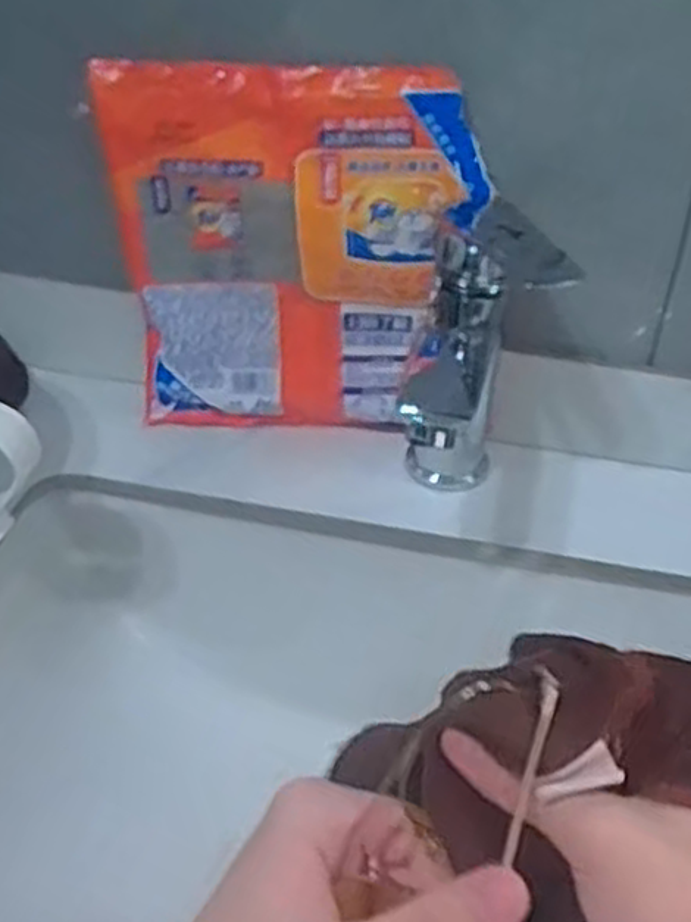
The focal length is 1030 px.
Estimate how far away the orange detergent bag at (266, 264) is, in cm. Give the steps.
Edges: (111, 194), (494, 194)
Physical span ~ 20.6 cm
Span in pixels = 494 - 111 = 383 px
Distance from the camera = focal length * physical span / span in pixels = 1030 * 20.6 / 383 = 55.4 cm
